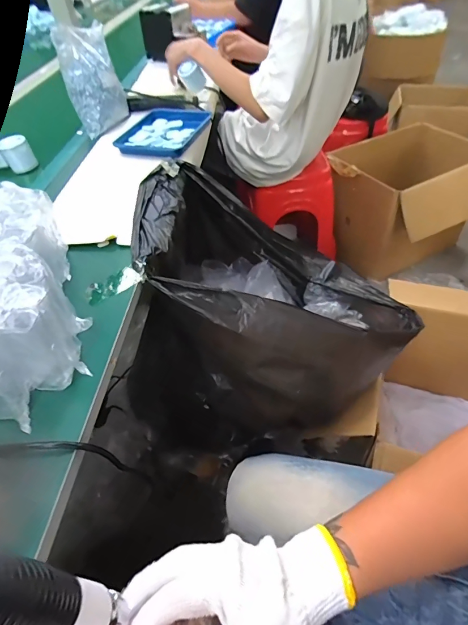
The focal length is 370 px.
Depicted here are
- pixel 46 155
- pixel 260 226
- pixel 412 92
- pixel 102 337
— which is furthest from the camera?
pixel 412 92

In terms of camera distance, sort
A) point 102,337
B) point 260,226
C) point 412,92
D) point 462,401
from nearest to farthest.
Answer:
1. point 102,337
2. point 260,226
3. point 462,401
4. point 412,92

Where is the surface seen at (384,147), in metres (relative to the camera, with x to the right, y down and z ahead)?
(0.612, -0.669, 1.515)

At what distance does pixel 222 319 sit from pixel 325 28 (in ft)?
2.526

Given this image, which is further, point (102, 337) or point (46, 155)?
point (46, 155)

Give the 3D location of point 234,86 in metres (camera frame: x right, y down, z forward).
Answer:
(0.001, -0.569, 0.940)

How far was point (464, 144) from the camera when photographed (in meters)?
1.512

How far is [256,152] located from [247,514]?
36.83 inches

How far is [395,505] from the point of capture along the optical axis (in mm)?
331

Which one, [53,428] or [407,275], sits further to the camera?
[407,275]

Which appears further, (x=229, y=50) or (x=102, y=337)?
(x=229, y=50)

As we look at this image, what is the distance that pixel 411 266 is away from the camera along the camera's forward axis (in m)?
1.562

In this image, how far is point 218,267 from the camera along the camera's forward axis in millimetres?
942

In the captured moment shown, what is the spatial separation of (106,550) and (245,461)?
56.1 centimetres

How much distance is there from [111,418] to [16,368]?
73.0 centimetres

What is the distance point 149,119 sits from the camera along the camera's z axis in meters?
0.958

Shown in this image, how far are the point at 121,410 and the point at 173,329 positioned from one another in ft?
1.863

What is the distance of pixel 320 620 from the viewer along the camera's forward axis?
0.976 feet

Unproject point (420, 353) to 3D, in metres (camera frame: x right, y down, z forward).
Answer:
(0.493, 0.109, 0.985)

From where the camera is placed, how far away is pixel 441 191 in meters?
1.271

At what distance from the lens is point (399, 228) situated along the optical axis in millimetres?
1463

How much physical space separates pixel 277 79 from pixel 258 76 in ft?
0.178

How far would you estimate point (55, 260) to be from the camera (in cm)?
51.8
